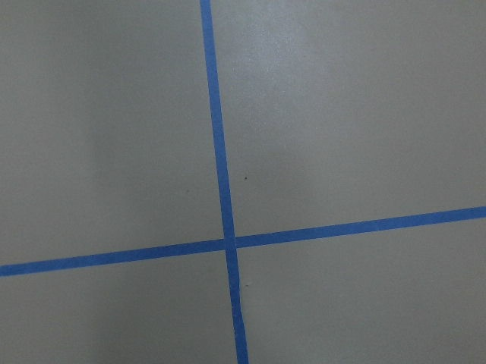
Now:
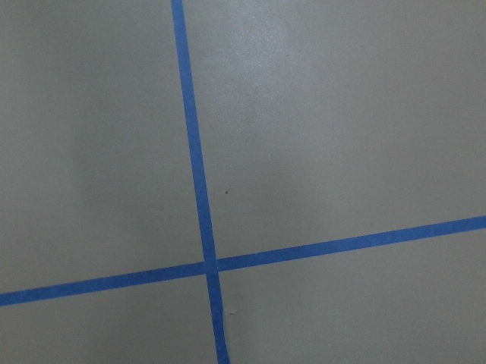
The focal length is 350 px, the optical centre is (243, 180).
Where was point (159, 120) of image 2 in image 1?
[187, 111]
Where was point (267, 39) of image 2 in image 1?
[286, 41]
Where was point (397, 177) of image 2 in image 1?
[400, 169]
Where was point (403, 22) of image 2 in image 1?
[411, 28]
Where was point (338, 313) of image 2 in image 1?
[342, 289]
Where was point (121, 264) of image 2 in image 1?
[151, 238]
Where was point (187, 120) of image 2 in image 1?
[212, 112]
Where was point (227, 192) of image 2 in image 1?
[246, 178]
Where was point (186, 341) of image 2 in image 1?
[206, 308]
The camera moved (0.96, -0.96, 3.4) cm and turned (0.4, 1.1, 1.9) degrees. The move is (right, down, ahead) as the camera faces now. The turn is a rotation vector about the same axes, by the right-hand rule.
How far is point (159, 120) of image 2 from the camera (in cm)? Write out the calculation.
Match in image 1: (187, 111)
Lens distortion: small
With the camera's turn undone = (187, 111) rotated by (-0.4, -1.1, -1.9) degrees = (178, 115)
Disparity in x = 178 - 159 = 19 px
Pixels from centre = 178 - 243 = -65 px
Depth = (focal length * move right - pixels from centre * move ahead) / disparity = (350 * 0.96 - (-65) * 3.4) / 19 = (336 - (-221)) / 19 = 557 / 19 = 29.3 cm
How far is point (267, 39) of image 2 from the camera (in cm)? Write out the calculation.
Match in image 1: (286, 41)
Lens distortion: small
With the camera's turn undone = (286, 41) rotated by (-0.4, -1.1, -1.9) degrees = (275, 43)
Disparity in x = 275 - 267 = 8 px, too small to triangulate
Estimated depth ≈ 31.0 cm
